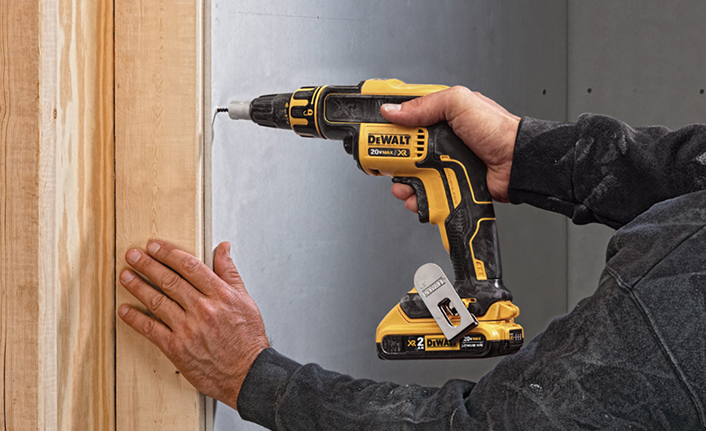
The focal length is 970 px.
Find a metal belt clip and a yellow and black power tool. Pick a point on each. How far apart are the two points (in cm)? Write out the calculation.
Metal belt clip: pixel (443, 303), depth ≈ 81.6 cm
Yellow and black power tool: pixel (439, 202), depth ≈ 83.9 cm
Gap in the image plane ≈ 8.5 cm
Depth gap = 83.9 - 81.6 = 2.3 cm
Distance = √(gap in the image plane² + depth gap²) = √(8.5² + 2.3²) = 8.8 cm
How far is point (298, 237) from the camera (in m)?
0.97
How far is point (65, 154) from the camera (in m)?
0.74
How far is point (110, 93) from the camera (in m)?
0.81
